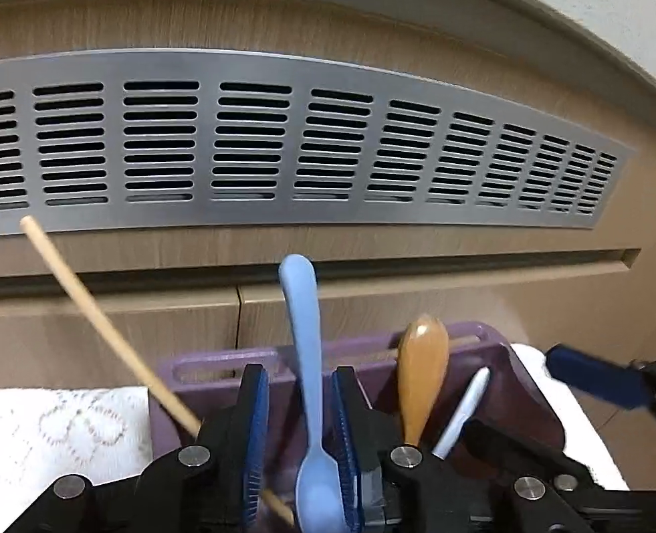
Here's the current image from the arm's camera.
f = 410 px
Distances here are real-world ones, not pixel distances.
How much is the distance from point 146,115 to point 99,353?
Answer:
146 millimeters
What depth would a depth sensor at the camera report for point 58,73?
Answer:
116 millimeters
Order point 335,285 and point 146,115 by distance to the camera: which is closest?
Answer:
point 146,115
